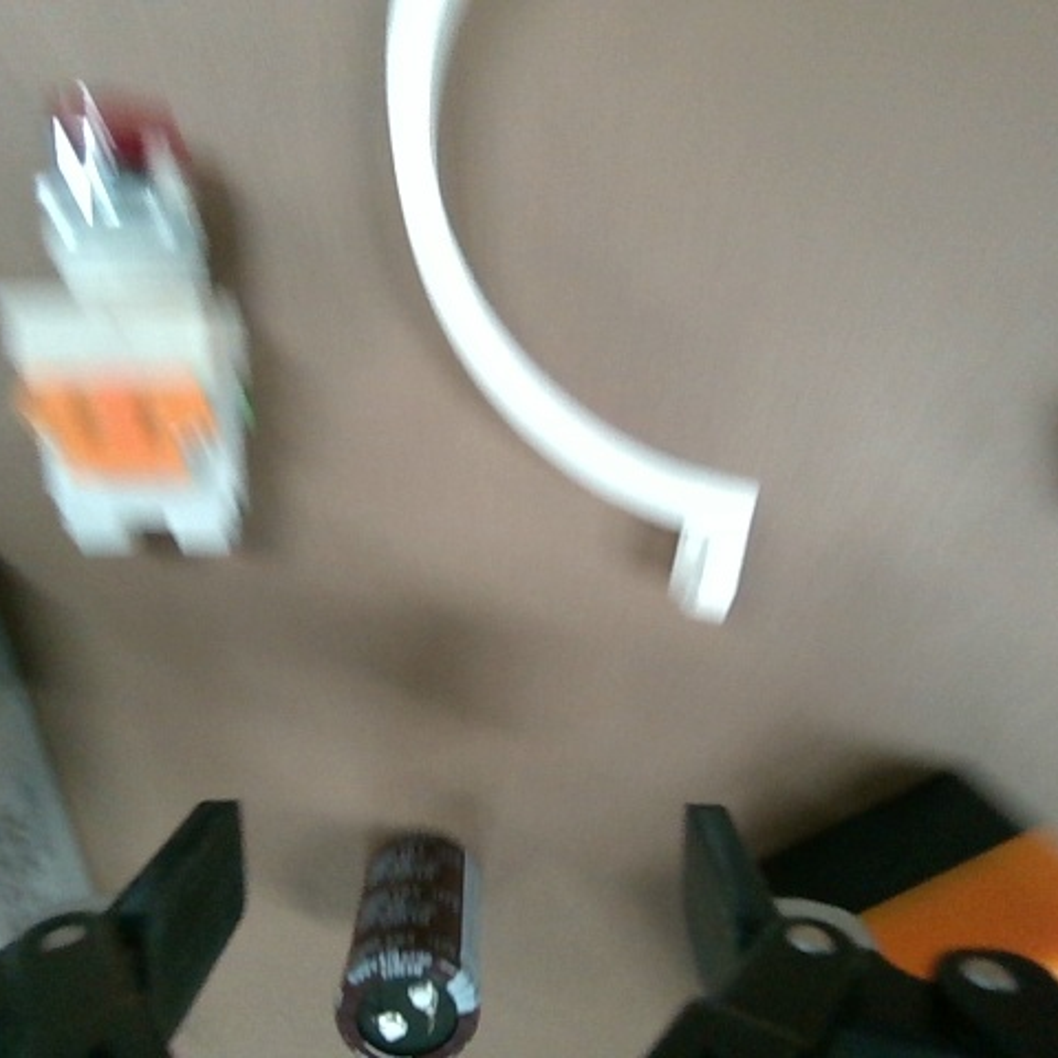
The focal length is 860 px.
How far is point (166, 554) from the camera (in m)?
0.194
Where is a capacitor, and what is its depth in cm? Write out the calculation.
Pixel: (411, 951)
Edge pixels: (351, 944), (477, 944)
Apparent span = 477 - 351 = 126 px
Actual span ~ 2.6 cm
Distance = focal length * actual span / apparent span = 860 * 2.6 / 126 = 17.7 cm
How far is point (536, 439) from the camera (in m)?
0.191
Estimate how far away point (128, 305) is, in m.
0.157
